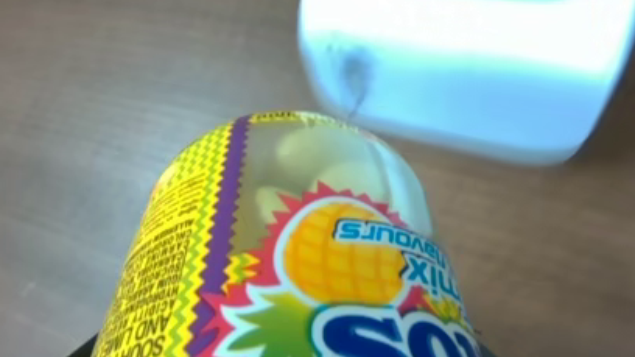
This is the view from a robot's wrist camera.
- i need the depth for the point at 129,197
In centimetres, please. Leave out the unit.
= 22.5
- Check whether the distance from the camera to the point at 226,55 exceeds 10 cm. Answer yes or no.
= Yes
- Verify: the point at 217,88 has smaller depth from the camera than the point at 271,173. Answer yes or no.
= No
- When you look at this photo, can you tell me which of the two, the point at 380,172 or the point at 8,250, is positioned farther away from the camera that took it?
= point at 8,250
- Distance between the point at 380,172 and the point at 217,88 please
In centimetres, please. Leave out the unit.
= 15.6
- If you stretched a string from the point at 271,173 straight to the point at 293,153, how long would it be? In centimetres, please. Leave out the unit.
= 0.6
